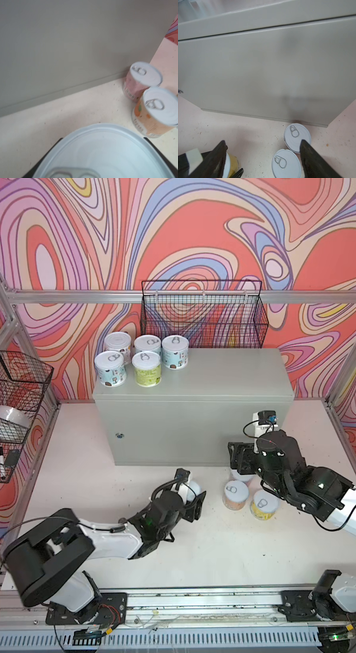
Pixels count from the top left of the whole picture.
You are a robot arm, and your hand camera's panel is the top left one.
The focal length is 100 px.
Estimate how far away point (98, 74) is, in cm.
23.8
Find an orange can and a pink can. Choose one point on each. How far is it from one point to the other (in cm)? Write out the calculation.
Orange can: pixel (158, 112), depth ≈ 16.8 cm
Pink can: pixel (141, 80), depth ≈ 21.3 cm
Offset across the image ≈ 5.5 cm
Depth offset = 21.3 - 16.8 = 4.5 cm
Total distance = sqrt(offset across the image^2 + depth offset^2) = sqrt(5.5^2 + 4.5^2) = 7.1 cm
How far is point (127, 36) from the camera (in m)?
0.197
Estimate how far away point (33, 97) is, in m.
0.190
